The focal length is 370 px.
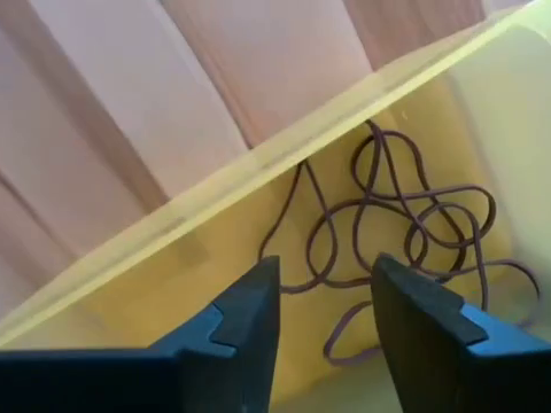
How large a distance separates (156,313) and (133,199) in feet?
0.164

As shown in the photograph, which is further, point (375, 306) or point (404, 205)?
point (404, 205)

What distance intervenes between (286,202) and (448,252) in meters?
0.073

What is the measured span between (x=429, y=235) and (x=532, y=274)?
0.155ft

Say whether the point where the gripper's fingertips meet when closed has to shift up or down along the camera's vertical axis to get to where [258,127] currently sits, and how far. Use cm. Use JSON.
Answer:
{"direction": "up", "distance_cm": 4.6}

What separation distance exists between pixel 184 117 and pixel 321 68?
5.0 cm

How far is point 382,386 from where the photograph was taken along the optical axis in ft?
0.519

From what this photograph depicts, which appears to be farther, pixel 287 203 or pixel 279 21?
pixel 287 203

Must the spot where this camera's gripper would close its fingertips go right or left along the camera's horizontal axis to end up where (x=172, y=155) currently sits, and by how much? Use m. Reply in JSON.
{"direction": "left", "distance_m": 0.053}

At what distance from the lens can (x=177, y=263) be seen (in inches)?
5.86

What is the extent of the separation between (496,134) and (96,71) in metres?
0.143

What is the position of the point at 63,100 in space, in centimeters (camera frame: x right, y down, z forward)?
(-7.0, -3.5, 12.7)

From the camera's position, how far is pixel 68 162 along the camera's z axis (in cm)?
13.4

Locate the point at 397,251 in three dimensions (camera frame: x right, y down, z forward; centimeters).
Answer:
(5.1, 1.9, 15.3)

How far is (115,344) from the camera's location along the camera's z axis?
160 mm

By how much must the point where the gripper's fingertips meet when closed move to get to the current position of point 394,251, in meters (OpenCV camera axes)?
(0.033, 0.000, 0.044)

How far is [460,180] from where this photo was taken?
5.62 inches

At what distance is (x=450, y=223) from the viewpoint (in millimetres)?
148

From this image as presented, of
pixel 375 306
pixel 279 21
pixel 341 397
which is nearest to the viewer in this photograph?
pixel 375 306

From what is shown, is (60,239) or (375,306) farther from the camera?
(60,239)

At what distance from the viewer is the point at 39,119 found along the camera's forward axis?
0.128 meters

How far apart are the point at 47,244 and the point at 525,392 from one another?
6.05 inches

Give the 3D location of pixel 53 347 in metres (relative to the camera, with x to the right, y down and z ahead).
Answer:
(-0.092, 0.058, 0.159)

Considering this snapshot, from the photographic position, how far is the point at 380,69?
0.128 metres

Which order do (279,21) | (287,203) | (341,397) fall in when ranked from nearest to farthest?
(279,21), (287,203), (341,397)

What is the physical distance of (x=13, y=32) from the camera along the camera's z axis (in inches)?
4.70

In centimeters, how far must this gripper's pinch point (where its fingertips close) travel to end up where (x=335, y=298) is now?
5.5
